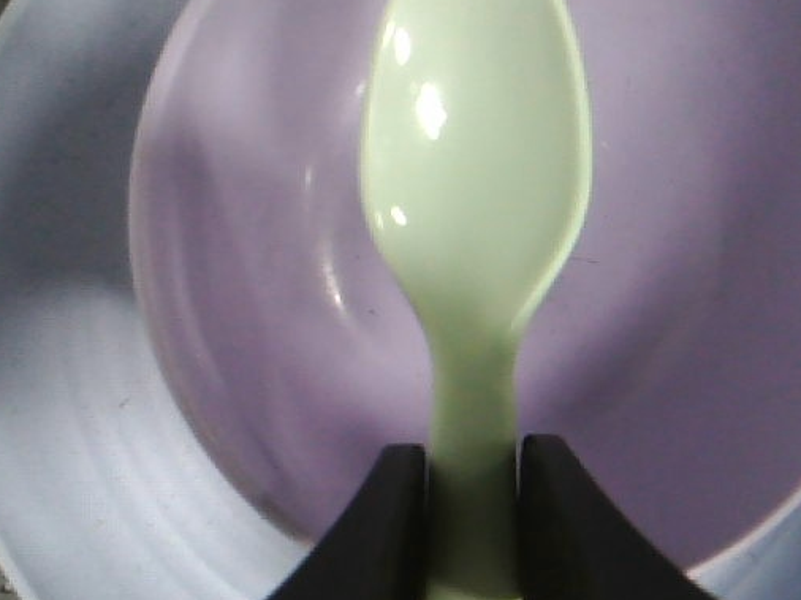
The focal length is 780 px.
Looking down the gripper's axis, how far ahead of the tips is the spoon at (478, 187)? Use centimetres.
About 1.8cm.
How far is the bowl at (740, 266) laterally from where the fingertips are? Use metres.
0.061m to the right.
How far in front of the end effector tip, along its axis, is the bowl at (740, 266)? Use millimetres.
About 60mm.
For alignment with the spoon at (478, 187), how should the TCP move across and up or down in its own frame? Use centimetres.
0.2cm to the right, 4.4cm up.
